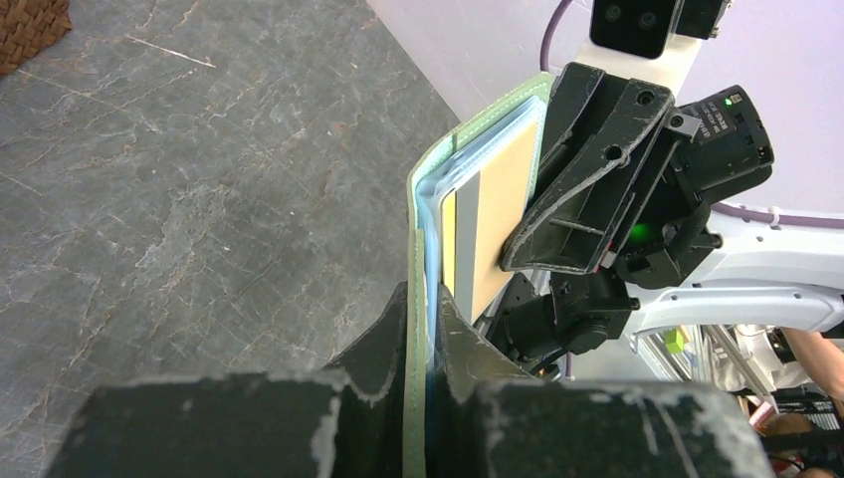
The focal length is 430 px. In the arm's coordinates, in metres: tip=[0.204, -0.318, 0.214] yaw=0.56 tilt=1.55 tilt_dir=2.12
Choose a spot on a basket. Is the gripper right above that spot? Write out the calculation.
Basket: at (22, 40)
Going straight down, the gripper lands at: (220, 421)
Error right in the picture ≈ -0.190 m
Error up in the picture ≈ 0.189 m
Picture right, in the arm's axes = (cos(yaw), sin(yaw)) = (cos(0.56), sin(0.56)) = (0.847, 0.531)
Picture up, in the arm's axes = (-sin(yaw), cos(yaw)) = (-0.531, 0.847)
Move = error right · picture right + error up · picture up = -0.190 · (0.847, 0.531) + 0.189 · (-0.531, 0.847) = (-0.261, 0.059) m
Goal = tip + move = (0.204, -0.318) + (-0.261, 0.059) = (-0.057, -0.259) m
Distance to move = √((-0.261)² + 0.059²) = 0.268 m
Lined up (within 0.02 m)? 0.268 ≥ 0.02, so no
